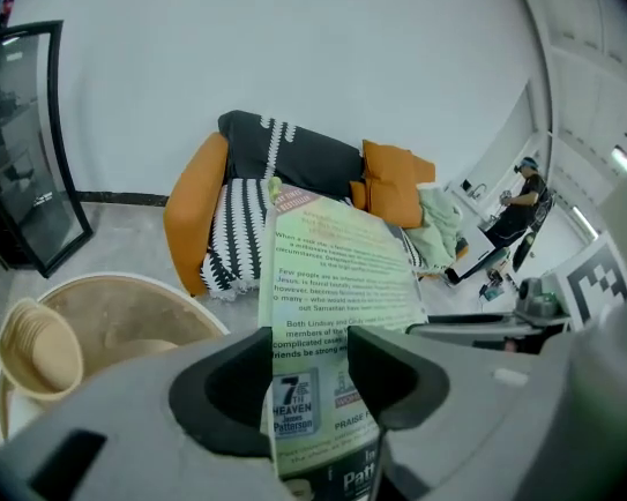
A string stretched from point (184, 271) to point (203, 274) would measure 6.7 cm.
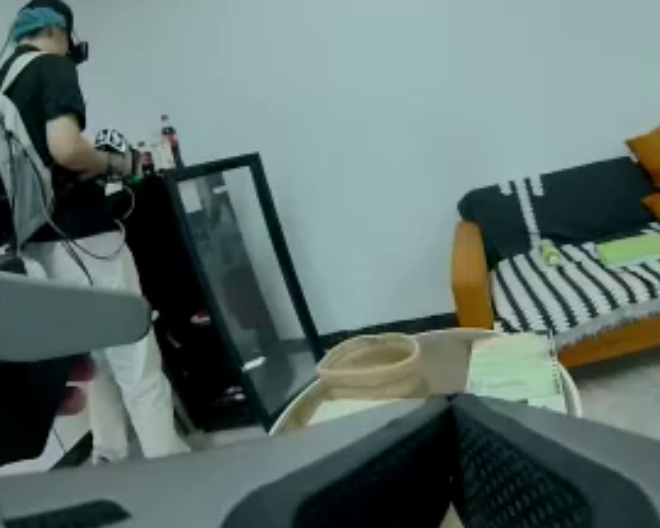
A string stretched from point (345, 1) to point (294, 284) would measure 119.6 cm.
